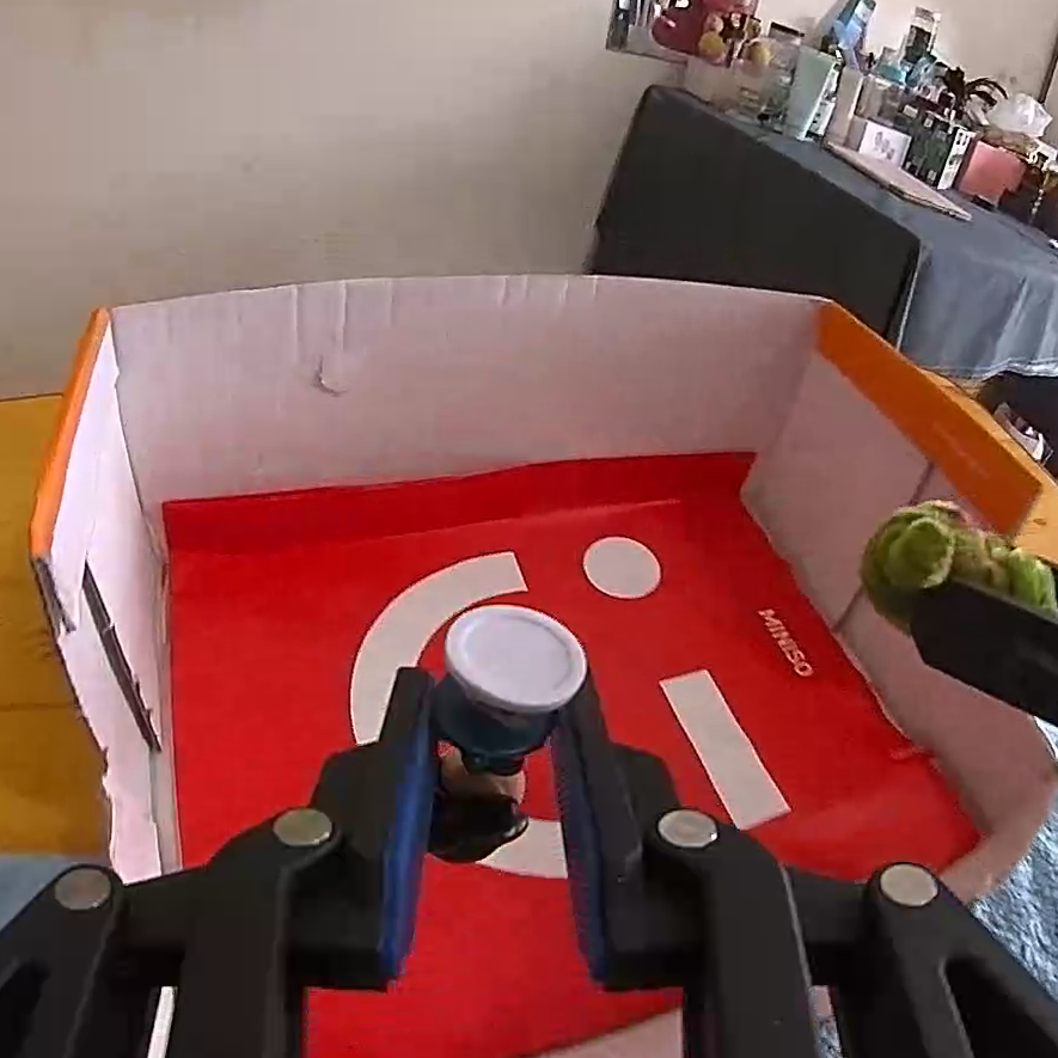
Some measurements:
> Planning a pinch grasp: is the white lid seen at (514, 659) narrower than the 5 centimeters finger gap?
yep
